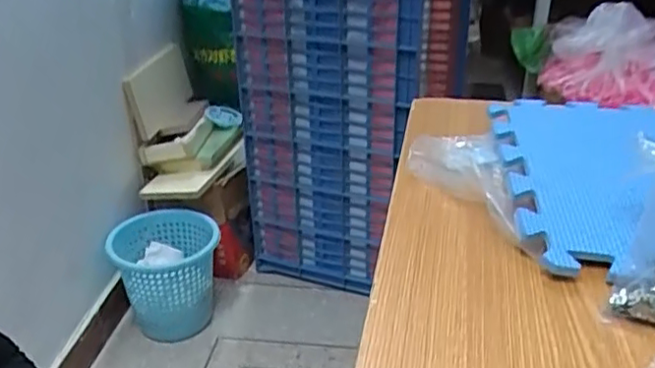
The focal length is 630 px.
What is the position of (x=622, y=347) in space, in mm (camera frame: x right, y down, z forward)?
(192, 107, 409)

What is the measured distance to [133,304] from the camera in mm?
1577

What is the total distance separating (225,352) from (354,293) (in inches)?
16.22

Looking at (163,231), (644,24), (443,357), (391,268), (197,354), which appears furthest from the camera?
(644,24)

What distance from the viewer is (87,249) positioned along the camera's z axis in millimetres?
1606

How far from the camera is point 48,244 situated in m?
1.65

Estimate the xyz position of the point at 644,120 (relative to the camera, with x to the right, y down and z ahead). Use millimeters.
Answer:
(372, -74, 737)

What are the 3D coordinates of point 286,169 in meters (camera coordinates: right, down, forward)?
(-0.114, -0.040, 1.761)

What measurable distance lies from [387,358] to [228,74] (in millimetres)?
1564

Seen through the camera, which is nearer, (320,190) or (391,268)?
(391,268)

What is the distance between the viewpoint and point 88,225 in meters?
1.63

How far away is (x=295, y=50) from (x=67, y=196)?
0.71 meters

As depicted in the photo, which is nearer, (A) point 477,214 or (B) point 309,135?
(A) point 477,214

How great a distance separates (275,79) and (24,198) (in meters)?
0.76

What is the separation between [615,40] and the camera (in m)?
2.00

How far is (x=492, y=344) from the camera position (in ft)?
1.33

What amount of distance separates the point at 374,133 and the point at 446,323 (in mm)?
1258

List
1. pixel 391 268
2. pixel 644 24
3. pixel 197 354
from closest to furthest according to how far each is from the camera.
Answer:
pixel 391 268 → pixel 197 354 → pixel 644 24

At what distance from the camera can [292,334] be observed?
1668 mm

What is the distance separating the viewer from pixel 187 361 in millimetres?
1558

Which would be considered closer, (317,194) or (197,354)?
(197,354)

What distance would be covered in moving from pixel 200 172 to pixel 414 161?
1210 millimetres

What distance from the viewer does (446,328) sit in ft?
1.36
